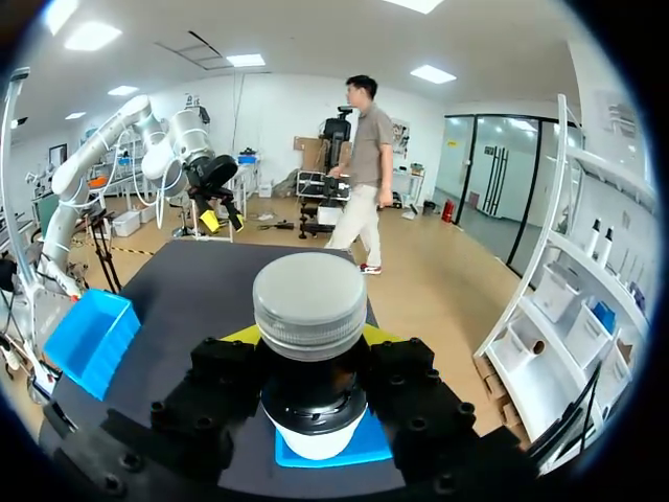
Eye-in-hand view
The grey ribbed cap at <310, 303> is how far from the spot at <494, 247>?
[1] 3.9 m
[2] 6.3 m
1
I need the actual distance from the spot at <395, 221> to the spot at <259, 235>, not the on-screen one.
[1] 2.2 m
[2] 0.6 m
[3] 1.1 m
1
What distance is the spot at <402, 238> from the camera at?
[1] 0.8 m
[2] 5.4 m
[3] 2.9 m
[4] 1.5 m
3
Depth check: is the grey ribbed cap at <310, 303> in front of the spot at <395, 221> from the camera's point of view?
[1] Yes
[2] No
1
